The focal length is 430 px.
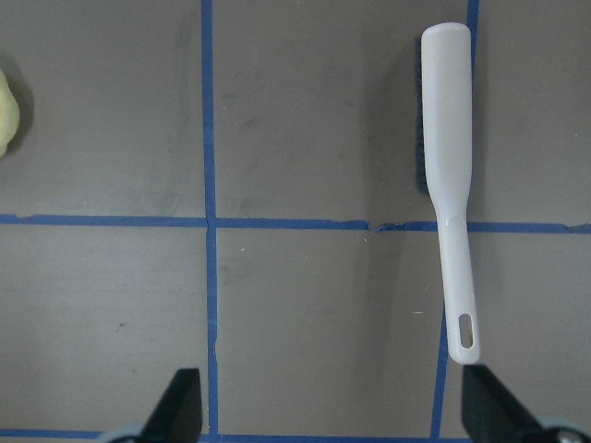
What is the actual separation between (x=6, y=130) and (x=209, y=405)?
0.334m

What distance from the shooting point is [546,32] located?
37.9 centimetres

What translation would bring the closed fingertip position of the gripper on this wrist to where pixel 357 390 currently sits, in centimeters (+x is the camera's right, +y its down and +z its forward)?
(5.0, 12.3, 29.3)

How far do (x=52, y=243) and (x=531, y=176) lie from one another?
0.470m

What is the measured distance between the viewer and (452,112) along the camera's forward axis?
342mm

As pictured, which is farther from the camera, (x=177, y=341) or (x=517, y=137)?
(x=177, y=341)

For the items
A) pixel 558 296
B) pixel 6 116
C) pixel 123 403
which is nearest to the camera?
pixel 6 116

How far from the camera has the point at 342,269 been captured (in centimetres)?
42.6

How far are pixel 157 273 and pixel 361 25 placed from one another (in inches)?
12.01

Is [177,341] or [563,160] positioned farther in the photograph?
[177,341]

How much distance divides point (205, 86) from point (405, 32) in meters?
0.187

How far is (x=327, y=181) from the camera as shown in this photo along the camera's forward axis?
408mm

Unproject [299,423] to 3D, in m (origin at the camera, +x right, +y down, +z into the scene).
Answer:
(-0.001, 0.221, 0.461)

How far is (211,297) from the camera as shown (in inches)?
17.03

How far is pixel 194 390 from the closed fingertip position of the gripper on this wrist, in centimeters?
5.1

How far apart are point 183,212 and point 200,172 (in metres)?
0.044

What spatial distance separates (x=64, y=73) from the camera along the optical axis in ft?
1.279

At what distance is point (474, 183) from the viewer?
1.336 feet

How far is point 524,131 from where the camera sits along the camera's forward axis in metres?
0.397

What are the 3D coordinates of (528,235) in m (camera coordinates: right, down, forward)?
(0.223, 0.017, 0.417)

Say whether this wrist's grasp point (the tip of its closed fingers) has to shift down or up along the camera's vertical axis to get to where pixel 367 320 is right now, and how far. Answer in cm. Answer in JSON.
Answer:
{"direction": "down", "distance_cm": 4.4}

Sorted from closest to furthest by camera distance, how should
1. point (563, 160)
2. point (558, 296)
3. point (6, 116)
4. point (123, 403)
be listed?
1. point (6, 116)
2. point (563, 160)
3. point (558, 296)
4. point (123, 403)

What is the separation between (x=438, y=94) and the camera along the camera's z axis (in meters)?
0.338

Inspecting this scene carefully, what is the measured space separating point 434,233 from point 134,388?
0.351m

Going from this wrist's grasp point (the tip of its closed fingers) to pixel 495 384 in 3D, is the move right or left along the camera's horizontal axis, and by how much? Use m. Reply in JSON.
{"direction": "right", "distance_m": 0.048}

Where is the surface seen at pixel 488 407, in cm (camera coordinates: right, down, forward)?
(5.5, 5.6, 12.5)

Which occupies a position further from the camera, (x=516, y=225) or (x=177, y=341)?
(x=177, y=341)
